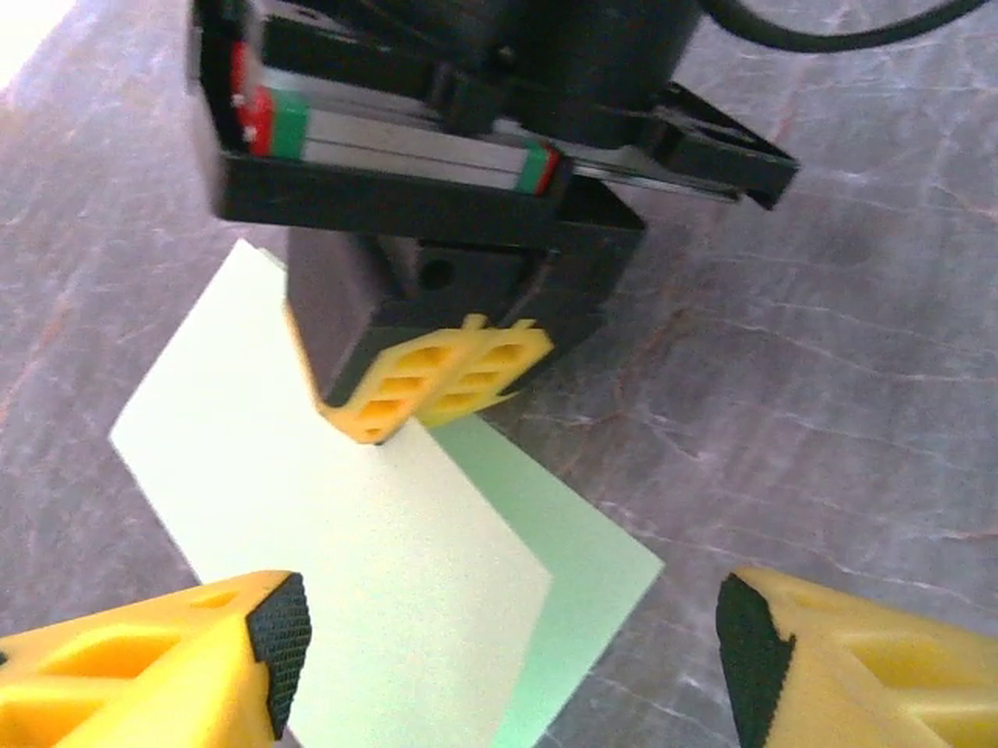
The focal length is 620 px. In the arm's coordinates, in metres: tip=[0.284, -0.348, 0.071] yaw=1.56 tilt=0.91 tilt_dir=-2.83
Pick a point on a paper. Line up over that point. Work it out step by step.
Paper: pixel (428, 592)
Spot straight below the gripper: (596, 612)
Offset right in the image ≈ -0.045 m
Offset up in the image ≈ 0.007 m
Image right, in the arm's axes = (cos(yaw), sin(yaw)) = (cos(1.56), sin(1.56)) = (0.011, 1.000)
Image up, in the arm's axes = (-sin(yaw), cos(yaw)) = (-1.000, 0.011)
Move = offset right · image right + offset up · image up = -0.045 · (0.011, 1.000) + 0.007 · (-1.000, 0.011) = (-0.007, -0.045) m
Goal = tip + move = (0.284, -0.348) + (-0.007, -0.045) = (0.277, -0.393) m
Distance to move = √((-0.007)² + (-0.045)²) = 0.046 m
Lined up before moving (within 0.02 m)? 0.046 ≥ 0.02, so no
